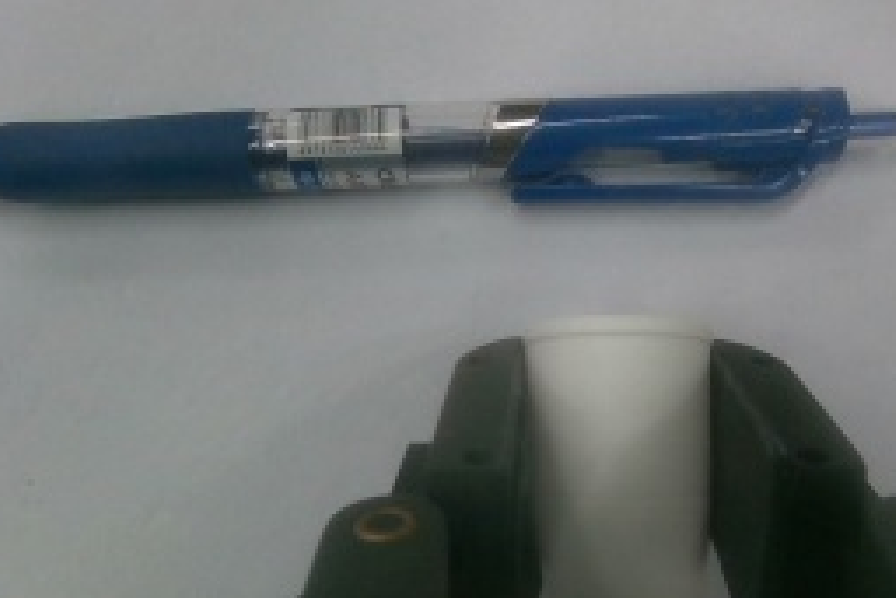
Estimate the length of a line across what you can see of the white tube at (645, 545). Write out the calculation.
Physical size ≈ 1.7 cm
Edges: (544, 545), (705, 545)
Size in pixels = 705 − 544 = 161 px
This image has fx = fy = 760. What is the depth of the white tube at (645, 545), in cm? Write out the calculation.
Depth = focal length × physical size / size in pixels = 760 × 1.7 / 161 = 8.0 cm
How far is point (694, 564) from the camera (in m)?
0.081
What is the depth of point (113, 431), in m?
0.112
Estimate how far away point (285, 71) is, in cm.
12.0
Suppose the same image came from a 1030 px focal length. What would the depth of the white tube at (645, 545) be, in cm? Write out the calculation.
Depth = focal length × physical size / size in pixels = 1030 × 1.7 / 161 = 10.9 cm
